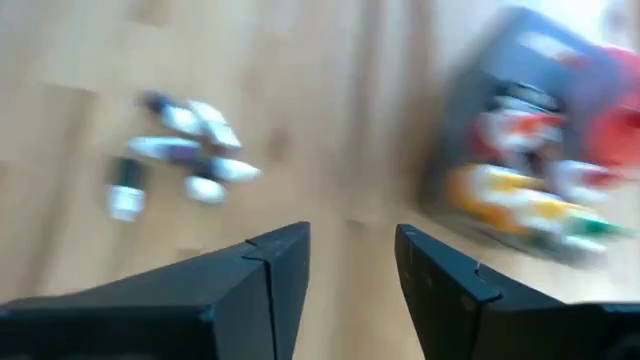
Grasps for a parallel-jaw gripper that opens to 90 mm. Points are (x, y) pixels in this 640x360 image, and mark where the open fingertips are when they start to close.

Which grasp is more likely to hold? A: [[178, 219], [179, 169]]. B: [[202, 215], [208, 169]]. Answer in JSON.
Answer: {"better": "B", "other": "slips"}

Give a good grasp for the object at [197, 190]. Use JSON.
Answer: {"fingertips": [[207, 214], [210, 171]]}

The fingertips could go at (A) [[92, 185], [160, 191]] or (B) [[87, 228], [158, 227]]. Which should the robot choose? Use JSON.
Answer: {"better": "A", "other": "misses"}

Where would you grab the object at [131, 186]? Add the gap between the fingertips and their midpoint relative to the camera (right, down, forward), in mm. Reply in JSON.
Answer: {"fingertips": [[101, 190], [155, 185]], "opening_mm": 40, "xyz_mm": [-157, 5, 259]}

